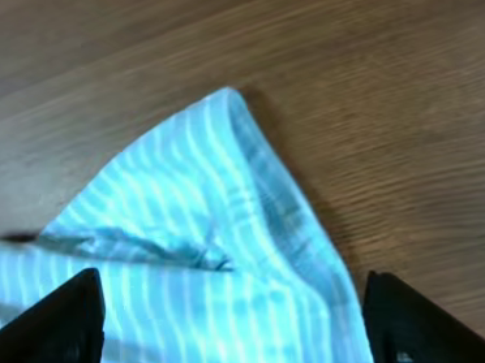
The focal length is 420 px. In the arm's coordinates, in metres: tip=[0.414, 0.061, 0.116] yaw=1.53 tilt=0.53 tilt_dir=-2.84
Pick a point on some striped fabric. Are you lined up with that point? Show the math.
Striped fabric: at (193, 228)
Spot straight below the gripper: (288, 225)
Offset right in the picture: about -0.048 m
Offset up in the picture: about -0.004 m
Picture right, in the arm's axes = (cos(yaw), sin(yaw)) = (cos(1.53), sin(1.53)) = (0.041, 0.999)
Picture up, in the arm's axes = (-sin(yaw), cos(yaw)) = (-0.999, 0.041)
Move = offset right * picture right + offset up * picture up = -0.048 * (0.041, 0.999) + (-0.004) * (-0.999, 0.041) = (0.002, -0.048) m
Goal = tip + move = (0.414, 0.061) + (0.002, -0.048) = (0.416, 0.013) m
Length of the move = sqrt(0.002^2 + (-0.048)^2) = 0.048 m
Lined up (within 0.02 m)? 0.048 >= 0.02, so no
